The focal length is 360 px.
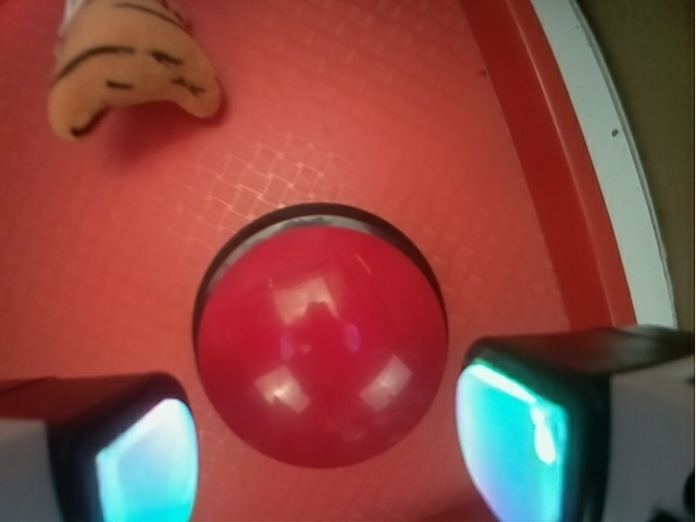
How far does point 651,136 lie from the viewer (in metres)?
0.136

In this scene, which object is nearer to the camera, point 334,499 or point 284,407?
point 284,407

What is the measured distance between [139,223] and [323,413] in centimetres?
9.4

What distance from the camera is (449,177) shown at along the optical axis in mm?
133

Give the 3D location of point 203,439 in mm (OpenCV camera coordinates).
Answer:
(-49, 67, 136)

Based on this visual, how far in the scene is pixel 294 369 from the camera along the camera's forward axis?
96 mm

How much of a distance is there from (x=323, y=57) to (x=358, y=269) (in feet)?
0.277

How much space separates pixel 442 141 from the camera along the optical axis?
0.133m

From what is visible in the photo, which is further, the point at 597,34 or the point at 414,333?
the point at 597,34

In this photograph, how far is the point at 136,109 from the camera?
0.419 ft

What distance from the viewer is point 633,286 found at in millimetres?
148

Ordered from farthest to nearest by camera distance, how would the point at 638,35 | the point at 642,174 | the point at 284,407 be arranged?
1. the point at 642,174
2. the point at 638,35
3. the point at 284,407

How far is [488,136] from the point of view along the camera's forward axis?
0.133m

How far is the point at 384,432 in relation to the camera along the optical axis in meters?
0.102

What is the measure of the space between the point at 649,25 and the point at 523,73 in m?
0.061

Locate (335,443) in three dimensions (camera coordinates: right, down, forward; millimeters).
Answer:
(1, 50, 100)

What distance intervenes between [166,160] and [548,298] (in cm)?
15.5

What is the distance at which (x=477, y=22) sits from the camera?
128 mm

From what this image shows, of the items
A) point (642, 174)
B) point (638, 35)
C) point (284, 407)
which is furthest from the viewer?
point (642, 174)

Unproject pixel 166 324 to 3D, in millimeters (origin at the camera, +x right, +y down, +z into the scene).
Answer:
(-61, 22, 132)

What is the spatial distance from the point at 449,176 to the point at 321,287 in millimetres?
71

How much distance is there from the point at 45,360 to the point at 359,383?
0.123m

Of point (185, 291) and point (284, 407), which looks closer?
point (284, 407)
